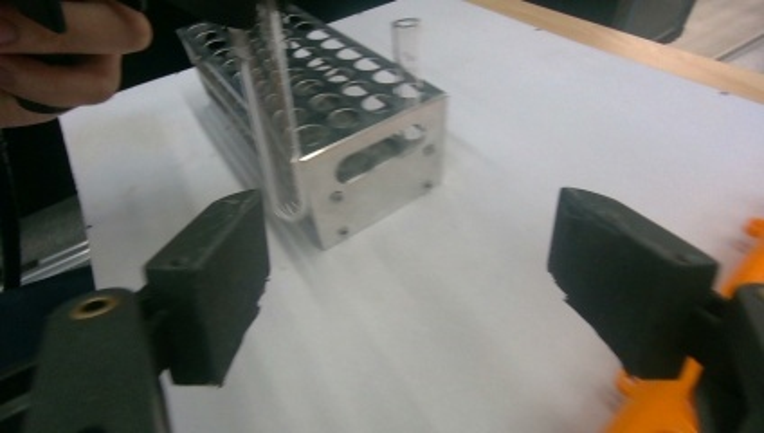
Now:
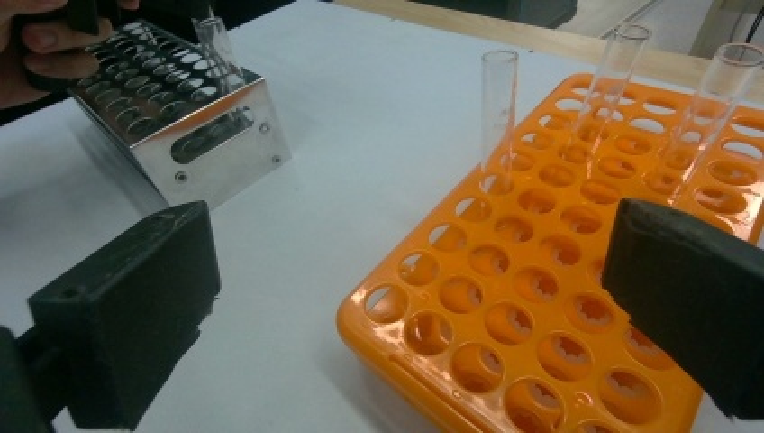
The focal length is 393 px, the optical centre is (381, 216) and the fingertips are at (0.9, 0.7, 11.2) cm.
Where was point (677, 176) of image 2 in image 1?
out of view
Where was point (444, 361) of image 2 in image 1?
out of view
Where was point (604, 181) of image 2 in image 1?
out of view
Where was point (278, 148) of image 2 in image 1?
[433, 173]
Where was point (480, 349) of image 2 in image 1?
out of view
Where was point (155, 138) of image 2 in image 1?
[328, 151]
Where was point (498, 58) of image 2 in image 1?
out of view
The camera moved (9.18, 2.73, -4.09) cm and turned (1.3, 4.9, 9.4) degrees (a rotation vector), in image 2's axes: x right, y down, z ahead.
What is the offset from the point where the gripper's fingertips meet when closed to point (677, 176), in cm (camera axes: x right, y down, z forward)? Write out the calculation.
Match in image 1: out of view, so can't triangulate
Estimated depth: about 19.5 cm
Right of the camera: about 14.9 cm
Down from the camera: about -2.0 cm
Offset = (right, down, depth) - fingertips = (14.9, -2.0, 19.5) - (0.9, 0.7, 11.2) = (14.0, -2.7, 8.3) cm
Between the fingers? no
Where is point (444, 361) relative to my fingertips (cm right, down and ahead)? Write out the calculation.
Match in image 1: out of view, so can't triangulate
Estimated depth: about 14.7 cm
Right of the camera = (x - centre x) * depth / focal length = (444 - 381) * 14.7 / 393 = 2.4 cm
Down from the camera = (y - centre y) * depth / focal length = (361 - 216) * 14.7 / 393 = 5.4 cm
Offset = (right, down, depth) - fingertips = (2.4, 5.4, 14.7) - (0.9, 0.7, 11.2) = (1.5, 4.7, 3.5) cm
Between the fingers? no
